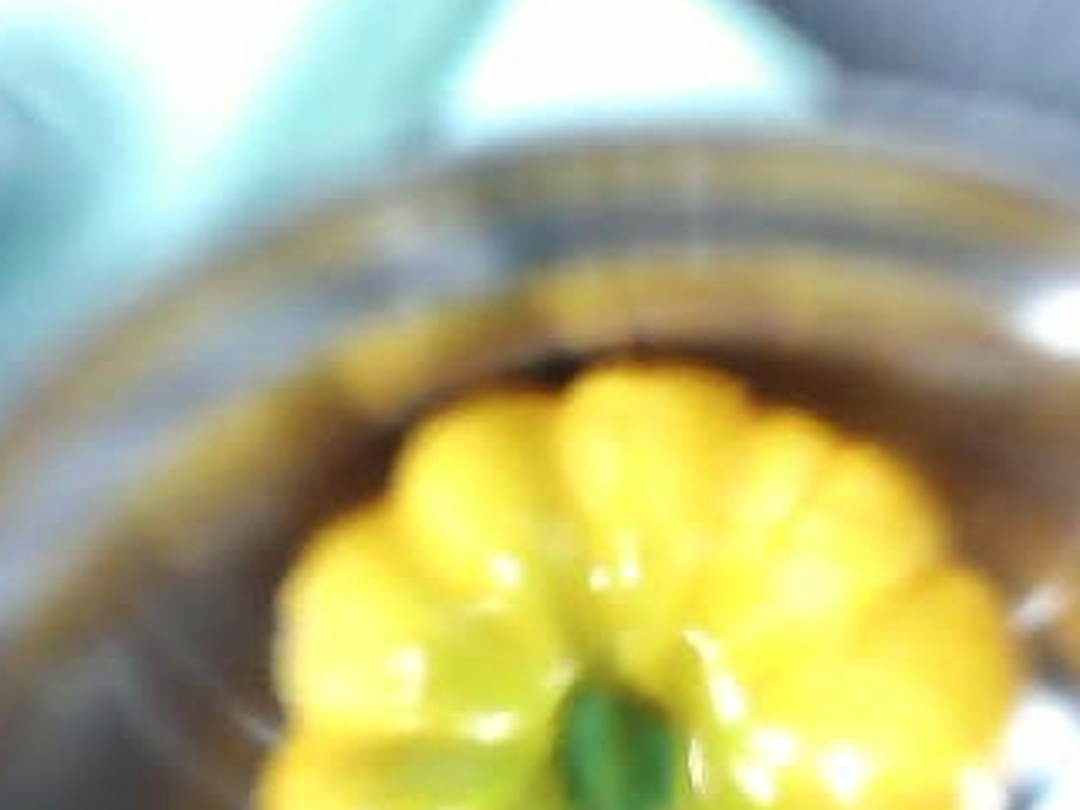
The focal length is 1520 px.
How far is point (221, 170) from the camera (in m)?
0.158
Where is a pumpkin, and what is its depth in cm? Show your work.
Location: (632, 734)
Edges: (284, 713), (1001, 798)
Size in pixels = √((1001 − 284)² + (798 − 713)²) = 722 px
Real size ≈ 7.0 cm
Depth = focal length × real size / size in pixels = 1520 × 7.0 / 722 = 14.7 cm
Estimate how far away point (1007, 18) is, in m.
0.244
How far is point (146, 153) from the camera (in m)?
0.157
